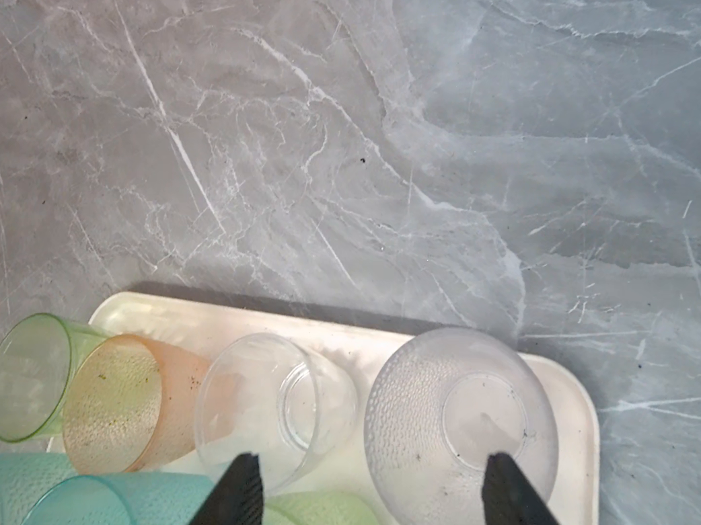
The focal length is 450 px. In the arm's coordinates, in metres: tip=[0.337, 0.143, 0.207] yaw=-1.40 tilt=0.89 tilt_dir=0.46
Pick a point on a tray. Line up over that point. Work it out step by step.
Tray: at (194, 325)
Where the gripper would land: (455, 443)
Error right in the picture ≈ -0.213 m
Error up in the picture ≈ 0.070 m
Picture right, in the arm's axes = (cos(yaw), sin(yaw)) = (cos(-1.40), sin(-1.40)) = (0.170, -0.985)
Picture up, in the arm's axes = (-sin(yaw), cos(yaw)) = (0.985, 0.170)
Move = error right × picture right + error up × picture up = -0.213 × (0.170, -0.985) + 0.070 × (0.985, 0.170) = (0.033, 0.222) m
Target = tip + move = (0.337, 0.143) + (0.033, 0.222) = (0.370, 0.365) m
Length of the move = √(0.033² + 0.222²) = 0.224 m
Lined up before moving (within 0.02 m)? 0.224 ≥ 0.02, so no
